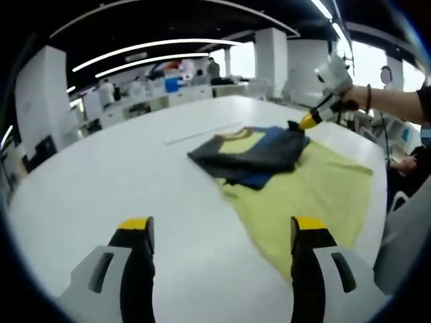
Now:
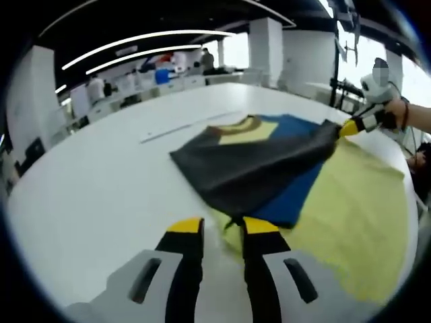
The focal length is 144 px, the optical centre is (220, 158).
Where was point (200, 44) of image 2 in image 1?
[207, 53]
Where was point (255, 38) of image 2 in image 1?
[260, 48]
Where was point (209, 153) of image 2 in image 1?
[215, 152]
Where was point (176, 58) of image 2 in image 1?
[184, 65]
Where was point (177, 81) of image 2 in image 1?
[186, 90]
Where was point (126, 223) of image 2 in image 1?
[164, 189]
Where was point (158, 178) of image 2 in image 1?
[183, 166]
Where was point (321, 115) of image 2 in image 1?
hidden
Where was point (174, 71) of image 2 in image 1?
[182, 79]
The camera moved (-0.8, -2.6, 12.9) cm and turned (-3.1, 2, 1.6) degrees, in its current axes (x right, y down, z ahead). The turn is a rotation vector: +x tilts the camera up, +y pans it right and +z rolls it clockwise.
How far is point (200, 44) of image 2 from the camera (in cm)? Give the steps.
In image 1: (207, 53)
Lens distortion: too large to triangulate
Depth ≈ 512.6 cm
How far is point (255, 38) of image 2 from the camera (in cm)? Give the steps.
In image 1: (260, 48)
Lens distortion: too large to triangulate
Depth ≈ 309.5 cm
